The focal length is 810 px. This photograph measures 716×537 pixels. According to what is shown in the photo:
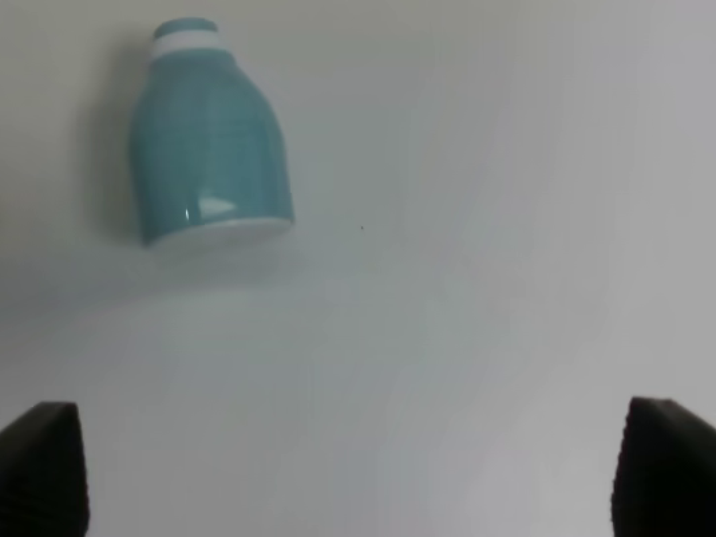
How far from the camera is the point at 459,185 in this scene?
403mm

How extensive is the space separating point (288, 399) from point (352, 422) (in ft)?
0.103

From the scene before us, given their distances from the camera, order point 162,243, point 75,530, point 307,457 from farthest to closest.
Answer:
1. point 307,457
2. point 162,243
3. point 75,530

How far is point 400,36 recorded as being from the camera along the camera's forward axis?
0.411 meters

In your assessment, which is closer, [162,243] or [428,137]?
[162,243]

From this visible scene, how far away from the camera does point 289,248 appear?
15.22 inches

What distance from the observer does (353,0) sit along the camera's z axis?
411 mm

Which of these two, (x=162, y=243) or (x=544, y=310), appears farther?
(x=544, y=310)

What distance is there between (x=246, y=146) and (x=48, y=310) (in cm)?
13.4

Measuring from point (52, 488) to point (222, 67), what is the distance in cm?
23.2

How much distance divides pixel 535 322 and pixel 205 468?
170mm

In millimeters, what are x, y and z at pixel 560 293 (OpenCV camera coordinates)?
(98, 12, 401)

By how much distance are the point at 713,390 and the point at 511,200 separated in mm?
134

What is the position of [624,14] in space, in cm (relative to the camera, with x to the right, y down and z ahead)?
(13.8, -13.2, 43.0)

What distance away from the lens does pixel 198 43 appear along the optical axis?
31.5cm

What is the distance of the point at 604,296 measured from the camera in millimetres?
404

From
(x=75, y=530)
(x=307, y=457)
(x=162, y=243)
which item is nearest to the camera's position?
(x=75, y=530)

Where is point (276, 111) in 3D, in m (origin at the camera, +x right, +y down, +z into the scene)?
(-0.040, -0.077, 0.396)

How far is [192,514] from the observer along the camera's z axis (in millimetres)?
362

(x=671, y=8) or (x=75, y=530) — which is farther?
(x=671, y=8)

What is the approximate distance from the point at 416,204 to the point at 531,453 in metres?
0.130

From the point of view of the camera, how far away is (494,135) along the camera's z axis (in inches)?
16.13

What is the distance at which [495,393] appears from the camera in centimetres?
38.9
